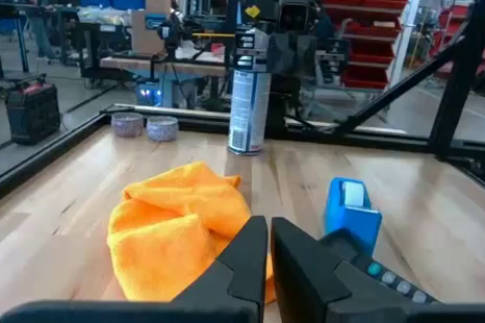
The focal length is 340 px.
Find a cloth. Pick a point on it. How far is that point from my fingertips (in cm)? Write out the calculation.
Where the fingertips would meet: at (267, 230), depth: about 11.0 cm
Cloth: at (170, 220), depth: about 33.0 cm
Forward = object depth - fingertip depth = 33.0 - 11.0 = 22.0 cm
Right of the fingertips: about -7.5 cm
Down from the fingertips: about 2.9 cm
Distance = sqrt(forward^2 + right^2 + down^2) = sqrt(22.0^2 + (-7.5)^2 + 2.9^2) = 23.4 cm
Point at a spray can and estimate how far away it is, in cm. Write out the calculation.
Location: (251, 85)
Edges: (231, 104), (266, 108)
Span in the image = sqrt((266 - 231)^2 + (108 - 104)^2) = 35 px
Physical span: about 6.1 cm
Distance = focal length * physical span / span in the image = 340 * 6.1 / 35 = 59.3 cm
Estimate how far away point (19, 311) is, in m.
0.03
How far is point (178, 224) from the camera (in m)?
0.32
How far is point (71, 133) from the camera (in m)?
0.61
